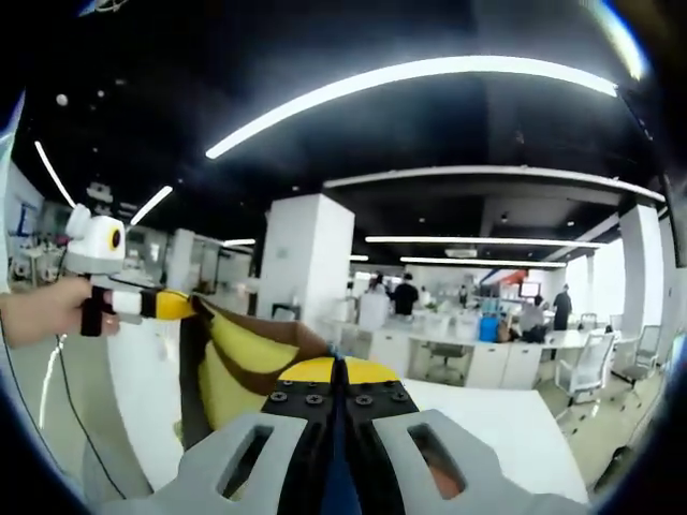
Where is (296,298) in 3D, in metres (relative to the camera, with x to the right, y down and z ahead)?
(-0.593, 0.578, 3.144)

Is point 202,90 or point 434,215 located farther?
point 434,215

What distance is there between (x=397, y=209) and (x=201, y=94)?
357.0 centimetres

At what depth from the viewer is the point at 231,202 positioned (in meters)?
4.263

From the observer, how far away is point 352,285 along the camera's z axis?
6461 mm

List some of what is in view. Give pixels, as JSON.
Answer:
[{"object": "garment", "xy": [242, 359]}]

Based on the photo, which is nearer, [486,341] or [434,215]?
[486,341]

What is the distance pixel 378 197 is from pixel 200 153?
115.08 inches

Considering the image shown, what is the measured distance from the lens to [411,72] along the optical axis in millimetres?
1069

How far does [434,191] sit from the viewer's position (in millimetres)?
3040

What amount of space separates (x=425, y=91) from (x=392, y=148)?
37.92 inches

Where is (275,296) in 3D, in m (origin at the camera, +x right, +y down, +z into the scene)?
(-0.986, 0.604, 3.415)

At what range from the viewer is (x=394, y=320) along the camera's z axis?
3.336m

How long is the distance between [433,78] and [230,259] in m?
6.978

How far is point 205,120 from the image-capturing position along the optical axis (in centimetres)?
207.8

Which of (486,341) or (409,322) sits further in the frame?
(409,322)

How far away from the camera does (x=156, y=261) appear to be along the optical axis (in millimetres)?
5456

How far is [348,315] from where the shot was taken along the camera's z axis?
2.918 meters
